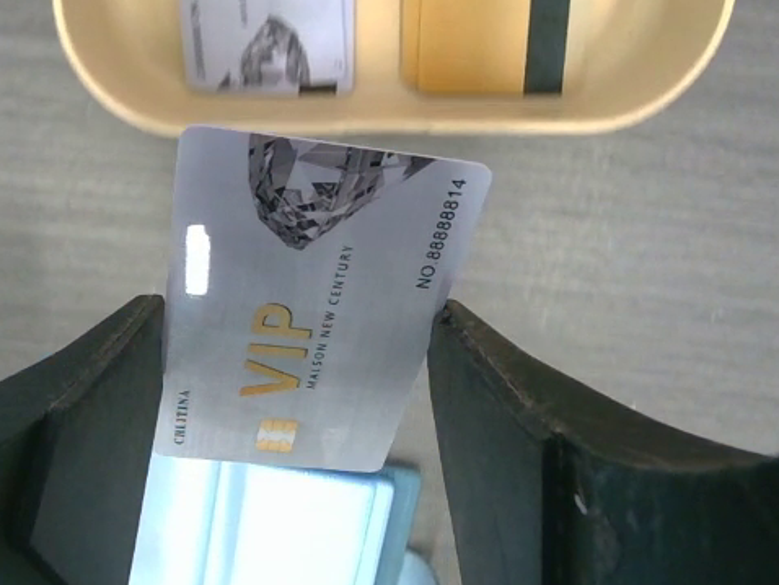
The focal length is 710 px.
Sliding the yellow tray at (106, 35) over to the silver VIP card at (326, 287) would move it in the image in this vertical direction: down.
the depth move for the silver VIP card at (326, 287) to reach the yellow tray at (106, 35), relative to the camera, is farther
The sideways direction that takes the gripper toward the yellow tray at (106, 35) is left.
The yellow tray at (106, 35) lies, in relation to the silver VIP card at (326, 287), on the left side of it in the image.
